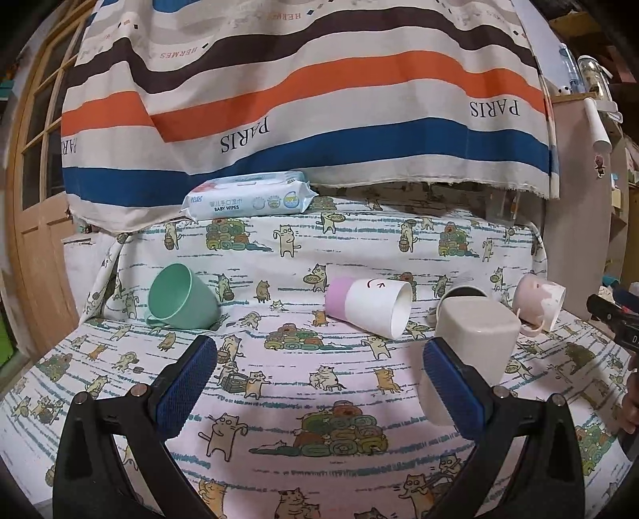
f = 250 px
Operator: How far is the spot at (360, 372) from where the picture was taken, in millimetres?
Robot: about 250 millimetres
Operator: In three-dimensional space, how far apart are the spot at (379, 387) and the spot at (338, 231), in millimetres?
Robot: about 235 millimetres
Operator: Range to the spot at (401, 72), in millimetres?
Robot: about 309 millimetres
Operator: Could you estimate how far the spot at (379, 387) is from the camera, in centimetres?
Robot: about 22.4 centimetres
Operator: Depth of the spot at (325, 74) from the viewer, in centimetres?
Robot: about 33.4 centimetres
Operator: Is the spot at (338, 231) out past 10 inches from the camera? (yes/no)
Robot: yes
